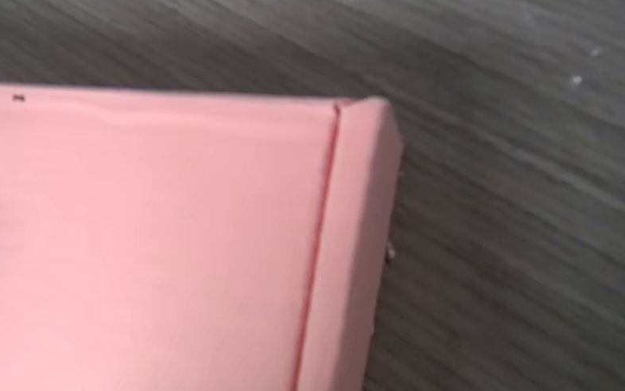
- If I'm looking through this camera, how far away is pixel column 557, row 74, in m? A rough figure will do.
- around 0.12 metres
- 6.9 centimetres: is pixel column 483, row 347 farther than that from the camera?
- yes
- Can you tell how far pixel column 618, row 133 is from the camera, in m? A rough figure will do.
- around 0.11 metres
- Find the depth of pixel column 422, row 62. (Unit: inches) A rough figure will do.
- around 5 inches
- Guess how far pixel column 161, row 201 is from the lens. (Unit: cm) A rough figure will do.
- around 9 centimetres
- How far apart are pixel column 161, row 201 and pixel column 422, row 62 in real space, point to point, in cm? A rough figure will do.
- around 6 centimetres
